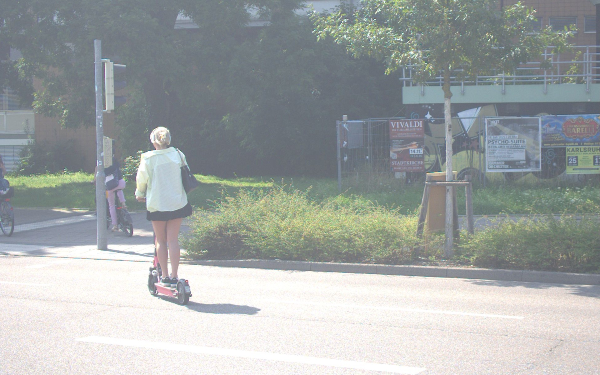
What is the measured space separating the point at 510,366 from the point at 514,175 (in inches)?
658

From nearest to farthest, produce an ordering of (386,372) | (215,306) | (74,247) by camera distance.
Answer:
1. (386,372)
2. (215,306)
3. (74,247)

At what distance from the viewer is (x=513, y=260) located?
14.0 metres

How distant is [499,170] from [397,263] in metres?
9.52

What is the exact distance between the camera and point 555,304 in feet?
38.6

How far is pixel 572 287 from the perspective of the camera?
13253 millimetres

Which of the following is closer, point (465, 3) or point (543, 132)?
point (465, 3)

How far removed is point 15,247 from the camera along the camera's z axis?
741 inches

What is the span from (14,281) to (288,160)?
23645 mm

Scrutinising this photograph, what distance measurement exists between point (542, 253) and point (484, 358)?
552 cm

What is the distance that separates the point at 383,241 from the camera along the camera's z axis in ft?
49.0

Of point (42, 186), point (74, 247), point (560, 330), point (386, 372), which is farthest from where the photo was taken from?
point (42, 186)

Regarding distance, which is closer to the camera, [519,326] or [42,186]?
[519,326]

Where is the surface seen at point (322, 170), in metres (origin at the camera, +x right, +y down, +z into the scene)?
(0.78, -0.43, 33.86)

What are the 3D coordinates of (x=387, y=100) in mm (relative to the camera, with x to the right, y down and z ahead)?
(2784, -2584, 33409)

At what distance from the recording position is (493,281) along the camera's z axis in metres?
13.8

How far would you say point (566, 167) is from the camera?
24077 millimetres

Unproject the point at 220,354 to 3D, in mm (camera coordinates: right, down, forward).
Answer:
(-625, 1364, 8591)

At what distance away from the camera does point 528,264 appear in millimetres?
13996

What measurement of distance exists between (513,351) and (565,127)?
15.5 m

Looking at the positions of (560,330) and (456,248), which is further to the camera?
(456,248)

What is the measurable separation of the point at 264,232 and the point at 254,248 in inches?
15.4

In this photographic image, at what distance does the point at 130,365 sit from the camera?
820 centimetres
